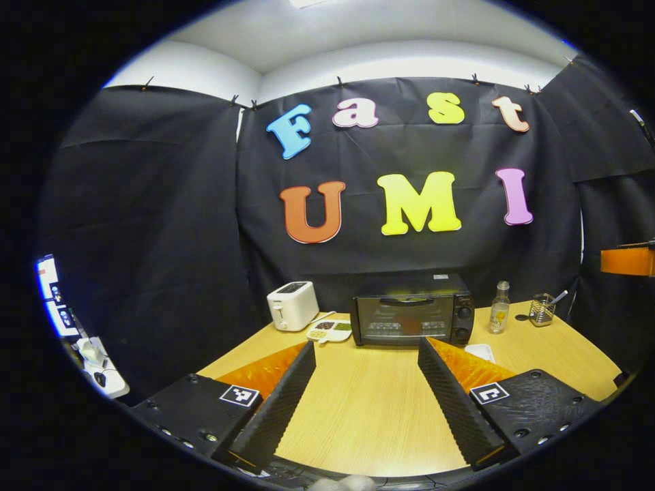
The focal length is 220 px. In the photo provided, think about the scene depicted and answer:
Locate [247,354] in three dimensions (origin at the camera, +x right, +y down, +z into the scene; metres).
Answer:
(-0.271, 0.379, 0.577)

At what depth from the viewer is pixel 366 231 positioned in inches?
33.93

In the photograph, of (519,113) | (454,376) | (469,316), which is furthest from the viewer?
(519,113)

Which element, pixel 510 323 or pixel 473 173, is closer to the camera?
pixel 510 323

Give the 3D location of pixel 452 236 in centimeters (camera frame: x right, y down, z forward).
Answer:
(48.0, -4.4, 74.7)

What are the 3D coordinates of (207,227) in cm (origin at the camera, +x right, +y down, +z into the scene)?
(-52.1, -8.9, 83.7)

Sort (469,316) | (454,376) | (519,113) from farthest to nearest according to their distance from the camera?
(519,113), (469,316), (454,376)

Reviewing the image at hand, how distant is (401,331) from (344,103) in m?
1.133

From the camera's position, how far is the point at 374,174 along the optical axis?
848 mm

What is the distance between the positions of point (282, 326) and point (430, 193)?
31.40 inches

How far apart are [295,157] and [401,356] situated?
1001 millimetres

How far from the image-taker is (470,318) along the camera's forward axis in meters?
0.414

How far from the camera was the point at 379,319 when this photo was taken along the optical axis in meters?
0.533

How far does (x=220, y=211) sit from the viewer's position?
0.890m

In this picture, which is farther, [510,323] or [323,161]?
[323,161]

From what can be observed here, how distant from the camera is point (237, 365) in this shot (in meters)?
0.512

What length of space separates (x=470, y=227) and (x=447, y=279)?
0.332 m

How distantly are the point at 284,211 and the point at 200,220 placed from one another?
387 mm

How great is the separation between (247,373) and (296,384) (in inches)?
1.12

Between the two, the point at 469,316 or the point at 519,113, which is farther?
the point at 519,113

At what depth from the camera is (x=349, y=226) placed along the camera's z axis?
883mm

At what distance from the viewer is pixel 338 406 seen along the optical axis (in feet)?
1.087

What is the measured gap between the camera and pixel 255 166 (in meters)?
0.961
